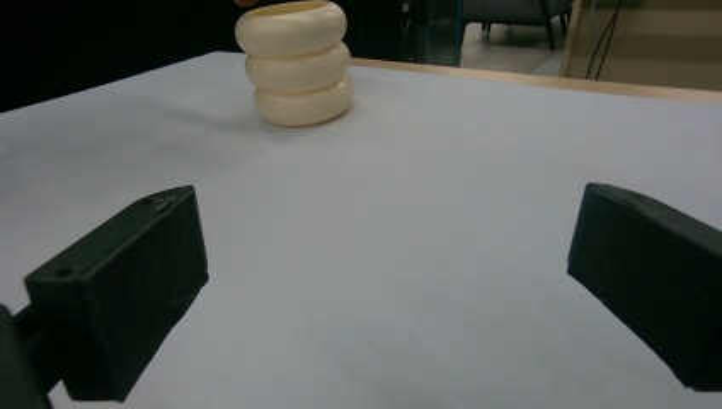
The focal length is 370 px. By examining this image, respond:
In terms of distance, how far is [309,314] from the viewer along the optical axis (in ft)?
0.58

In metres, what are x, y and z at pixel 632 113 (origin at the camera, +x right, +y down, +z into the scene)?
(0.235, -0.079, 0.315)

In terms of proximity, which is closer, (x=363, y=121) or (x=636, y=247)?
(x=636, y=247)

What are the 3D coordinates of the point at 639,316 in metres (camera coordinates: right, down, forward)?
(0.057, 0.023, 0.075)

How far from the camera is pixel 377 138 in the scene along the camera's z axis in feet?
1.07

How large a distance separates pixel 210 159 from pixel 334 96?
0.13 meters

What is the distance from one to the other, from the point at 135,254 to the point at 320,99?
30.5 cm

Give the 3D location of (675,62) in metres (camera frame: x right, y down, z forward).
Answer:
(1.001, -0.454, 1.164)

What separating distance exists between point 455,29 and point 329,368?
7.121ft

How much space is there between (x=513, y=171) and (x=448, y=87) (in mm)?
190

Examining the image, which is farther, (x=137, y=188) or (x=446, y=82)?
(x=446, y=82)

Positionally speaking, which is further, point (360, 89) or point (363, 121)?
point (360, 89)

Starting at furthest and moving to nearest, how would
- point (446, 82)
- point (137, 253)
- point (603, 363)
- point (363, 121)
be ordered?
point (446, 82), point (363, 121), point (603, 363), point (137, 253)

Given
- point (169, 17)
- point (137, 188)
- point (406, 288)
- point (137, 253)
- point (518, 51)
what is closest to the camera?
point (137, 253)

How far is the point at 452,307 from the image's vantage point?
17.2cm

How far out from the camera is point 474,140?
304 mm

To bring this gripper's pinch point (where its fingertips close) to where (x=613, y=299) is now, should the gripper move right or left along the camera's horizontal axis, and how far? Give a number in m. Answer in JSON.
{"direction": "right", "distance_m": 0.047}

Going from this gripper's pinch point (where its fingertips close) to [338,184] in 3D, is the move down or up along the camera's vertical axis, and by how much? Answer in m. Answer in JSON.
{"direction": "up", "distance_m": 0.023}

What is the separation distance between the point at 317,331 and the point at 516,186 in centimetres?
16.2

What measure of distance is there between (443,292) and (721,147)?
23.8 centimetres

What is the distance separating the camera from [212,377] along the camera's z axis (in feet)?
0.51

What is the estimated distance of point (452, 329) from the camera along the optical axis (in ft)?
0.53

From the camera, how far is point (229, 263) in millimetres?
213

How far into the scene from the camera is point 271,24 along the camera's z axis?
30.9 centimetres

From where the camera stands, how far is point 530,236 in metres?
0.21

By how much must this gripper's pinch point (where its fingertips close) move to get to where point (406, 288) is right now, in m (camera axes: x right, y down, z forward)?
(0.014, 0.033, 0.072)

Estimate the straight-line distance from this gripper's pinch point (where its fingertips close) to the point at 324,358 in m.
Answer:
0.08
